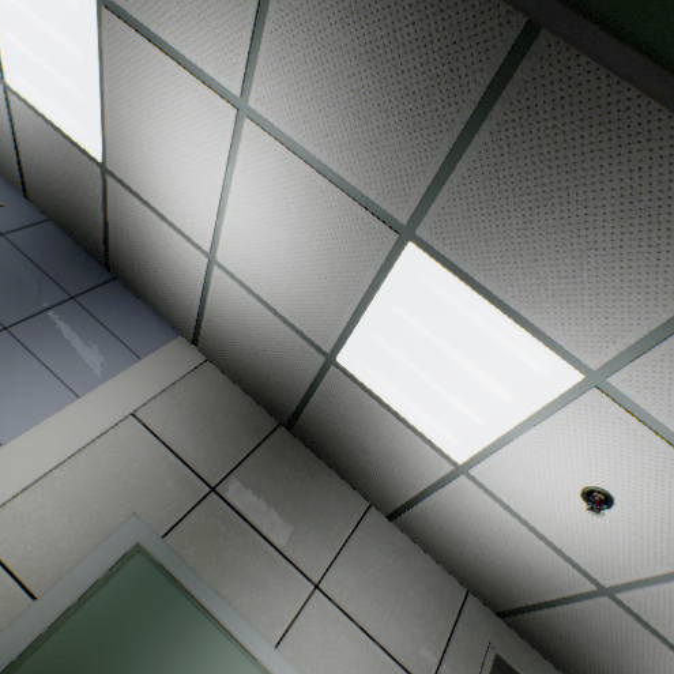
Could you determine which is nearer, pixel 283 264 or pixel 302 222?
pixel 302 222

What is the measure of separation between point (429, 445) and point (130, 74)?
2.66 meters

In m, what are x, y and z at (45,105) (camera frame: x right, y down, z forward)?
(-1.94, -1.55, 2.97)

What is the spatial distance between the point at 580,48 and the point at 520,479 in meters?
2.30

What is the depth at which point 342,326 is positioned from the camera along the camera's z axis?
2.46 m

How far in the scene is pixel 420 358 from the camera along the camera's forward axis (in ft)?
7.41

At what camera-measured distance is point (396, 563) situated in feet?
10.1

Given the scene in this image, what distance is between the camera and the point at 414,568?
10.1 feet

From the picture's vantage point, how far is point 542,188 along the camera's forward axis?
1.54m

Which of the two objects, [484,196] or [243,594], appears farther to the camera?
[243,594]

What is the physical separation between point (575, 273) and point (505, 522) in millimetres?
1610

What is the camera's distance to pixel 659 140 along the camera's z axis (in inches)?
51.0

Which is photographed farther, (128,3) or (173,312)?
(173,312)

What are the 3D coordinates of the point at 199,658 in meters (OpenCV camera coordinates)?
(-0.74, 1.74, 2.38)

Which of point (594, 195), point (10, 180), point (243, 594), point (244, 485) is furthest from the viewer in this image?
point (10, 180)

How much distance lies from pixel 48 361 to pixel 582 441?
10.9 ft

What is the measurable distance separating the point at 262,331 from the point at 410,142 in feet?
5.26

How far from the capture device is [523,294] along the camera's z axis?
1.78m

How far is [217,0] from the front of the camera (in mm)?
1884

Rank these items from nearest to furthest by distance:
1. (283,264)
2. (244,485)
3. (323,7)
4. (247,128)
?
1. (323,7)
2. (247,128)
3. (283,264)
4. (244,485)

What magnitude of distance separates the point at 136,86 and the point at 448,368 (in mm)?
2260

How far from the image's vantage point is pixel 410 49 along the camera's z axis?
156cm

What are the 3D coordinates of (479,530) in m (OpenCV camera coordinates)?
(0.90, 1.21, 2.69)
